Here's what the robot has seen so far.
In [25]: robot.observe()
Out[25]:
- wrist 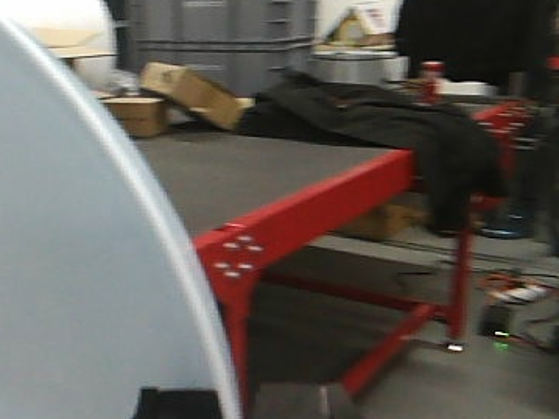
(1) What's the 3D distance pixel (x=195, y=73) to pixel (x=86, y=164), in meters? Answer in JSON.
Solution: {"estimate_m": 2.02}
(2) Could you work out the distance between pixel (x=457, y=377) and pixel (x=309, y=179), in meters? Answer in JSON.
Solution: {"estimate_m": 1.07}
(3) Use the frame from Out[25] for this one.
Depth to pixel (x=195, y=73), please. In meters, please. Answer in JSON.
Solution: {"estimate_m": 2.10}
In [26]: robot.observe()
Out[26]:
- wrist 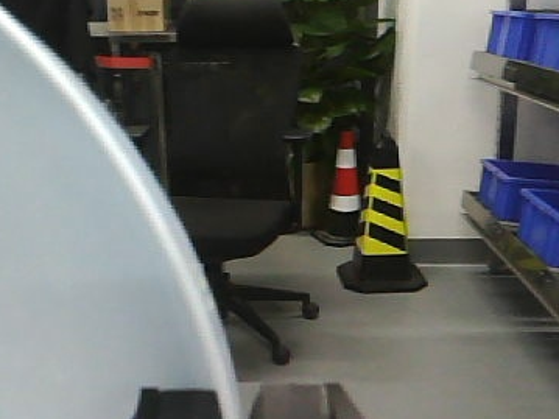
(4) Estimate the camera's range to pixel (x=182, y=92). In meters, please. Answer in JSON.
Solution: {"estimate_m": 2.59}
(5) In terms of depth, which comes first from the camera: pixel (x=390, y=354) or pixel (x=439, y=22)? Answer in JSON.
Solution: {"estimate": "pixel (x=390, y=354)"}
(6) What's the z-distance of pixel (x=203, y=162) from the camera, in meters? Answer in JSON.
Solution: {"estimate_m": 2.61}
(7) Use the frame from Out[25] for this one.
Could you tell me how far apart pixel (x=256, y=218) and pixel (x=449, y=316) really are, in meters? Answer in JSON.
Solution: {"estimate_m": 1.43}
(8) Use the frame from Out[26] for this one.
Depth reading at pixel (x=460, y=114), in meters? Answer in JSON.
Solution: {"estimate_m": 3.03}
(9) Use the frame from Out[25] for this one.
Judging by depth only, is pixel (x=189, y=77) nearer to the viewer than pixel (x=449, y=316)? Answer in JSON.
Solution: {"estimate": true}
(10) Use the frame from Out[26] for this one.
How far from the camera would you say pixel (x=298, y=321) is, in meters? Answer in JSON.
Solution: {"estimate_m": 2.67}
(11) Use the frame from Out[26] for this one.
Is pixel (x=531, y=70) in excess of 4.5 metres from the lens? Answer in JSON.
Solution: {"estimate": false}
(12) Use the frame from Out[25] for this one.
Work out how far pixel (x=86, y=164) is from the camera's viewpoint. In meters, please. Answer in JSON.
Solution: {"estimate_m": 0.12}
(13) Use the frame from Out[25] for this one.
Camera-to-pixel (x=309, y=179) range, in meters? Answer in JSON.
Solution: {"estimate_m": 1.60}
